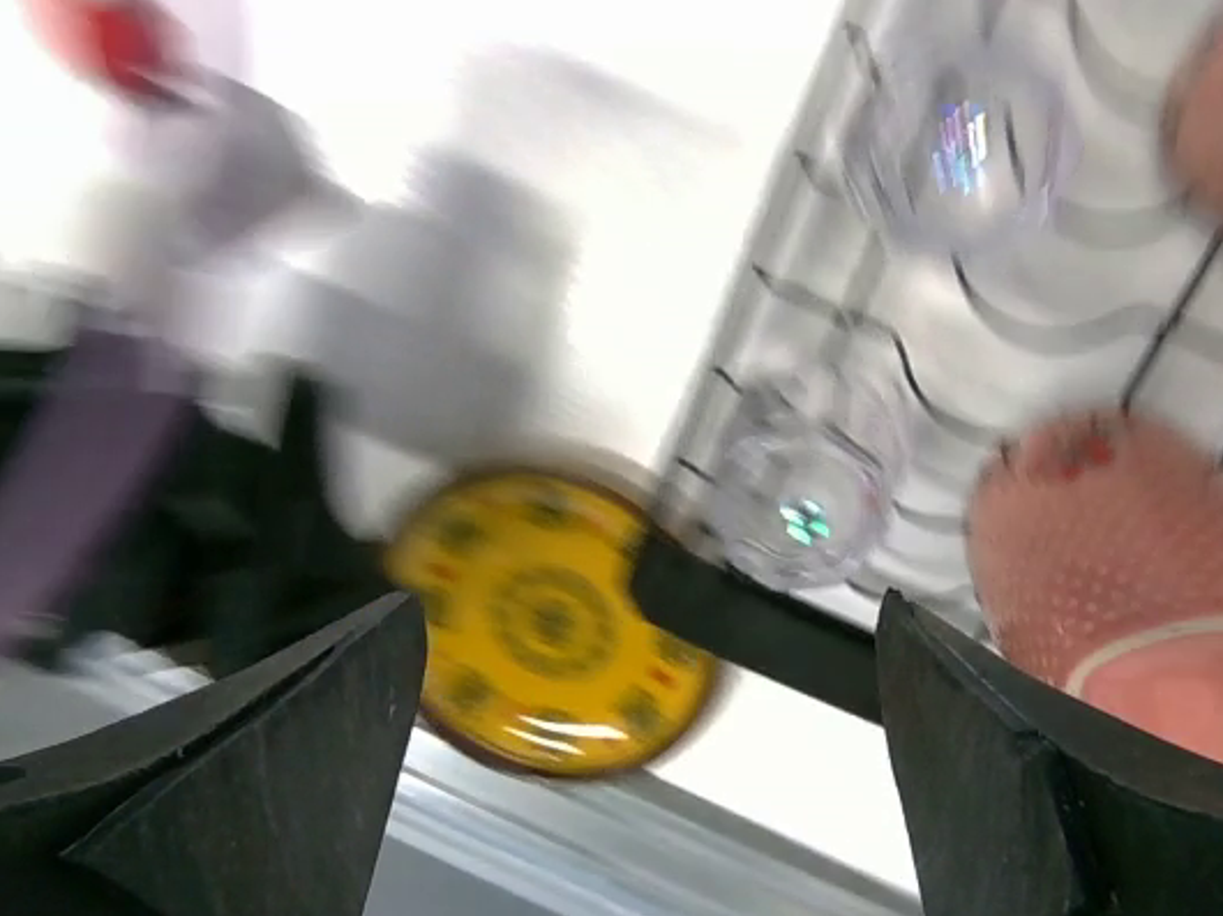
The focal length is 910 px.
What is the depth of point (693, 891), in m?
0.43
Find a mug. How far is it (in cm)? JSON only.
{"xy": [1118, 554], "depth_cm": 21.9}
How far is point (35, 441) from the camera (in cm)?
21.5
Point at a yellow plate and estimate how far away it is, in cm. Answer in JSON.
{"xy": [550, 681], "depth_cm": 39.4}
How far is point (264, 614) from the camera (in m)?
0.25
